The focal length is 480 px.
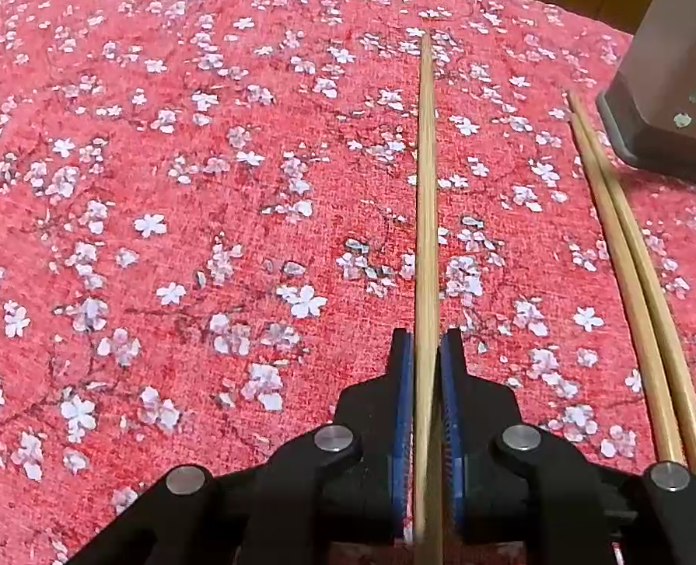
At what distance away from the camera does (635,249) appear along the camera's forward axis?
6.15 inches

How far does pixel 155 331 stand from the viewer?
12.8 cm

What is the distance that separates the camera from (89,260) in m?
0.14

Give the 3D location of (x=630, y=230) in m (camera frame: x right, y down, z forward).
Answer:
(0.108, -0.018, 0.161)

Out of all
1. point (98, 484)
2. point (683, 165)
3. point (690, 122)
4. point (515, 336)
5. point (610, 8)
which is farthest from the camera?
point (610, 8)

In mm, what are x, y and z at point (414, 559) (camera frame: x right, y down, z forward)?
(13, 67, 101)

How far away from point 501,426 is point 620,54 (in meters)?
0.28

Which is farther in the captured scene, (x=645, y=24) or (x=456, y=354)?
(x=645, y=24)

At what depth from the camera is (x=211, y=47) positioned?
0.663 ft

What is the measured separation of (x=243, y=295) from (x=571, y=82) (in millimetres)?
203

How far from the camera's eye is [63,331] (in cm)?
12.4

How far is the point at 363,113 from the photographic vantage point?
18.6 centimetres

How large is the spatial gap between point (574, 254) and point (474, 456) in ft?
0.36

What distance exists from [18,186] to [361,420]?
0.15 metres

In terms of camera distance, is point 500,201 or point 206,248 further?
point 500,201

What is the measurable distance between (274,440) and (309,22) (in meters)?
0.20

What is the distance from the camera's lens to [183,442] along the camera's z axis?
0.11 m

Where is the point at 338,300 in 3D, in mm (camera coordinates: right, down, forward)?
(-3, 5, 140)

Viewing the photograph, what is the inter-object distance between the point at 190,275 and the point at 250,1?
0.18 m

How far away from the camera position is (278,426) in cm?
11.9

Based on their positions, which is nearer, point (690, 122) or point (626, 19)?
point (690, 122)

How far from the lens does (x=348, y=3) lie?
237 mm

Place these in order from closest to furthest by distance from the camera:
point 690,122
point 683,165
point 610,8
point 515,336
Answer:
point 515,336
point 690,122
point 683,165
point 610,8
